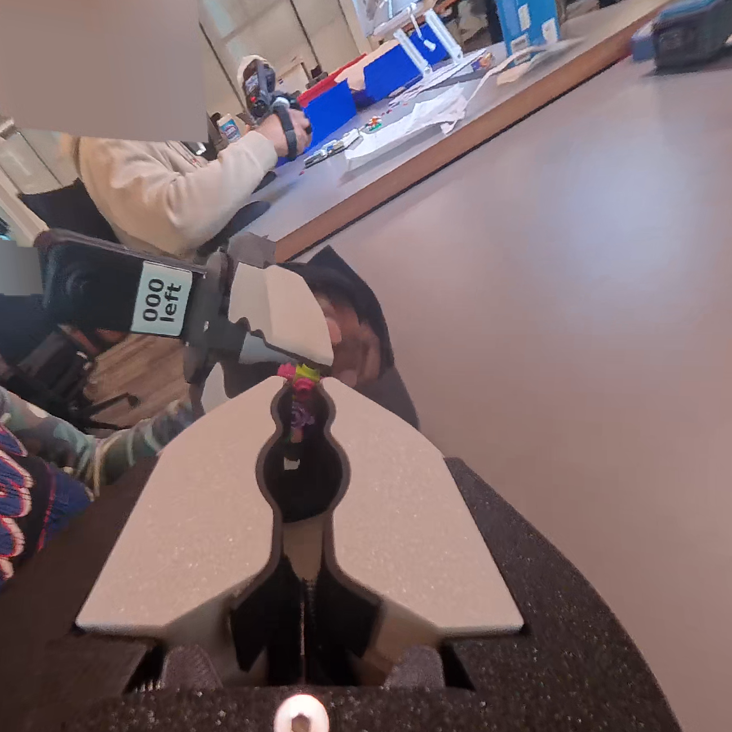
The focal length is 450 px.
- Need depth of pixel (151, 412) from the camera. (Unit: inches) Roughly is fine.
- 95 inches
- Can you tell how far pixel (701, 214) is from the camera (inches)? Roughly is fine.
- 14 inches
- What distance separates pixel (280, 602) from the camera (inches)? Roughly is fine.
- 8 inches
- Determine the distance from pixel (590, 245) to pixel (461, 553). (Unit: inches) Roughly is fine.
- 14 inches
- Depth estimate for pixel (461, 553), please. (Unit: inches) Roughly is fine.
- 3 inches
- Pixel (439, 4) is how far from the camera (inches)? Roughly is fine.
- 154 inches
